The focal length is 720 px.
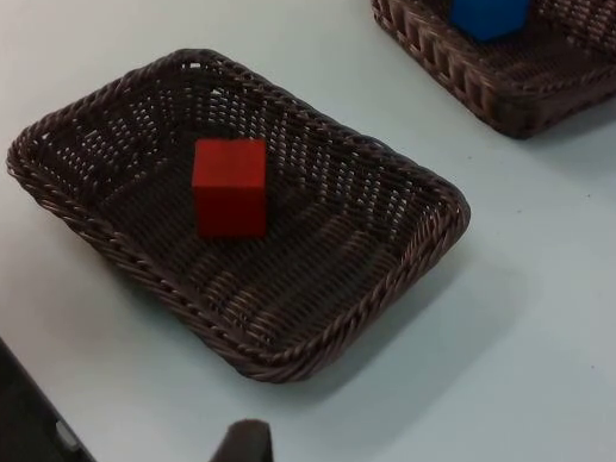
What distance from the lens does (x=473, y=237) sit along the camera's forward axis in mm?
532

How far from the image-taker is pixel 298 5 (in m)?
0.768

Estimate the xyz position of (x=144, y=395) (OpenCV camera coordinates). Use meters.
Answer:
(-0.099, 0.100, 0.437)

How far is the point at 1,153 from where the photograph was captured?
60.0cm

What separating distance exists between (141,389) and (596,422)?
271 millimetres

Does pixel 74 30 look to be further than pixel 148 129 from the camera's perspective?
Yes

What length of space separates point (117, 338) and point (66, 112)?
181mm

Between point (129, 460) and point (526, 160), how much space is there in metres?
0.382

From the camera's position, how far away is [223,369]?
0.450 meters

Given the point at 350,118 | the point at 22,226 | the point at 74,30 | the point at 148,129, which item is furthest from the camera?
the point at 74,30

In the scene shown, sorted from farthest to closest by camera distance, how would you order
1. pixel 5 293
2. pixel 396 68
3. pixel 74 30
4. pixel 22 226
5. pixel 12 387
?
pixel 12 387
pixel 74 30
pixel 396 68
pixel 22 226
pixel 5 293

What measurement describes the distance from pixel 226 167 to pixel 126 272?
0.339 feet

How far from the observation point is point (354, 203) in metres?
0.522

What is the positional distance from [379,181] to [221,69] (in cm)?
16.9

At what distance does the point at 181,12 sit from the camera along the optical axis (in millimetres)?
759

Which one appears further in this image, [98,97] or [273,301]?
[98,97]

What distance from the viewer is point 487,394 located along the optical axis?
1.435 ft

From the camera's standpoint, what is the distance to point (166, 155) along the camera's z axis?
1.921ft

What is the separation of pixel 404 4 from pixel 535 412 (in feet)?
1.211

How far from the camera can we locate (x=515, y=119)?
0.586 meters

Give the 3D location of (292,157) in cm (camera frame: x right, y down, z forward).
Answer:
(-1.2, -5.6, 55.4)

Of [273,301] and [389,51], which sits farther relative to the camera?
[389,51]

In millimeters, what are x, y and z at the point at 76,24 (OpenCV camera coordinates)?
(-231, -206, 742)
